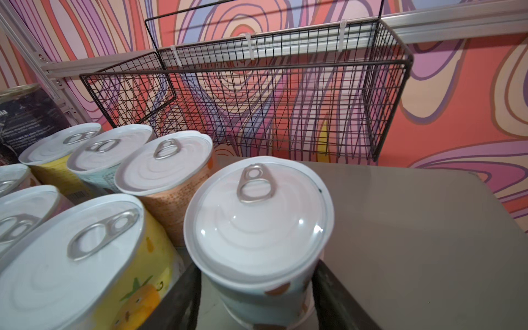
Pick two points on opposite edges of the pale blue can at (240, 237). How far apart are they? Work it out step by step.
Actual size ~ 5.8 cm
Endpoints: (183, 224), (320, 256)
Size in pixels = sqrt((320 - 183)**2 + (256 - 224)**2) = 141 px
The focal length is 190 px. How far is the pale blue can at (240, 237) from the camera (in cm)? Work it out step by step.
Distance = focal length * actual size / size in pixels = 190 * 5.8 / 141 = 7.8 cm
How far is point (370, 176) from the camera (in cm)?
17.9
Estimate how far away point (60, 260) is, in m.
0.091
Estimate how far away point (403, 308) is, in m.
0.104
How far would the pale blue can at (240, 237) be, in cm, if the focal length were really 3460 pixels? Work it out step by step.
Distance = focal length * actual size / size in pixels = 3460 * 5.8 / 141 = 142.3 cm
